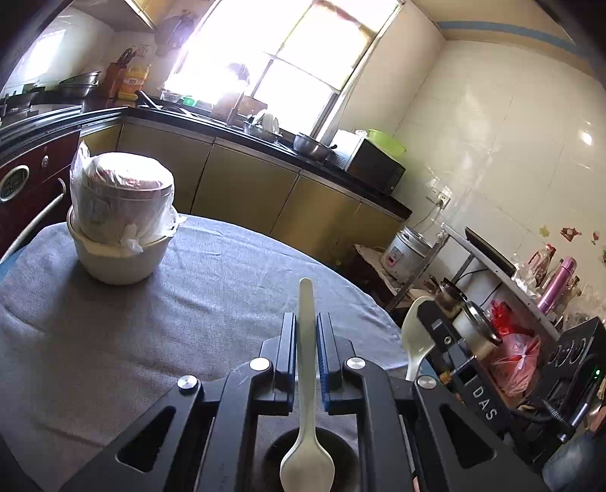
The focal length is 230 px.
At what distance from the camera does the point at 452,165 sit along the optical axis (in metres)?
1.211

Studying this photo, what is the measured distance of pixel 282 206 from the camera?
1130mm

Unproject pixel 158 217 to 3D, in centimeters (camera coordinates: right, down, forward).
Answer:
(-18.8, -5.6, 25.8)

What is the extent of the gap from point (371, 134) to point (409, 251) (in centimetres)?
87.6

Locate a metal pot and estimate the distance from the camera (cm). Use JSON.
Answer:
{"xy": [121, 193], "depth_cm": 19.4}

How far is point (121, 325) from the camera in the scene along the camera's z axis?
0.715 ft

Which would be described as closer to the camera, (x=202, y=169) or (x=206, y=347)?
(x=206, y=347)

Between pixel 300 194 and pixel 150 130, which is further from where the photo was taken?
pixel 300 194

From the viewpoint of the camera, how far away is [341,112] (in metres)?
1.431

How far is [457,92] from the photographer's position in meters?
1.136

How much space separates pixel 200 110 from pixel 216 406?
1.550 m

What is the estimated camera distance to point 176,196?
899mm

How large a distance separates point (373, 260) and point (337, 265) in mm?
272

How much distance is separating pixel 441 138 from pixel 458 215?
616 mm

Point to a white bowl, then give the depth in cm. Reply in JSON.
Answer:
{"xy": [117, 257], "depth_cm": 21.0}

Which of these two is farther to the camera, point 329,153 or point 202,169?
point 329,153

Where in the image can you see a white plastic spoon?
(306, 379)

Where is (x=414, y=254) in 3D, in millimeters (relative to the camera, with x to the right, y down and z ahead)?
(565, -30, 1087)

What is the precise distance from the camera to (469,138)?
3.585ft

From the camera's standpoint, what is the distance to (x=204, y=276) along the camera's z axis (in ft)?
1.228
